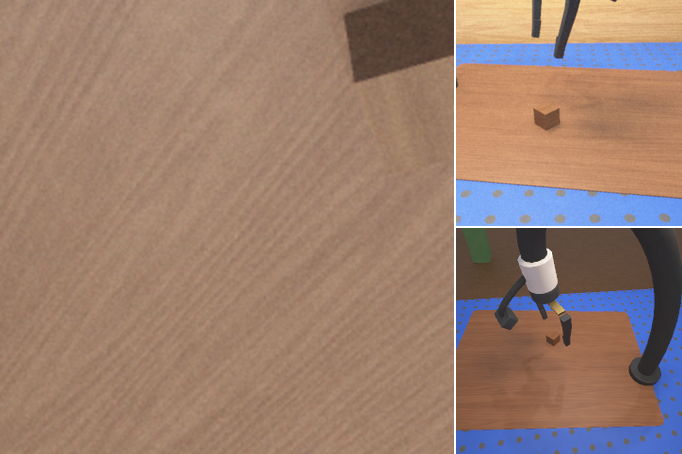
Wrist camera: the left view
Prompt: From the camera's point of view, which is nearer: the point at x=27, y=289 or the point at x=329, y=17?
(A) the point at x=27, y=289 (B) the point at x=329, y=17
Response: B

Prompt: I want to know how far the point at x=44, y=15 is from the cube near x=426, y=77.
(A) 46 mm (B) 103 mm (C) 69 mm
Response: B

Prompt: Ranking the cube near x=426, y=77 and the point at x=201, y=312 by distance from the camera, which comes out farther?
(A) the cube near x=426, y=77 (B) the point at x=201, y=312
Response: B

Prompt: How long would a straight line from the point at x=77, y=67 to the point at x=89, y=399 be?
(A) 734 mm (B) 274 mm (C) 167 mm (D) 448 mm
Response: C

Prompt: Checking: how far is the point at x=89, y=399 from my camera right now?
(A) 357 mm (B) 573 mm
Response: A

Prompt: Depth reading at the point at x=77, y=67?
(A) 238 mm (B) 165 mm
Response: A

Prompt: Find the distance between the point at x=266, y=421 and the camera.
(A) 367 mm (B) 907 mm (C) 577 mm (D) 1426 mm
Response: A

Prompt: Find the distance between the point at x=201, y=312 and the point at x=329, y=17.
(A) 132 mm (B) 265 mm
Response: A

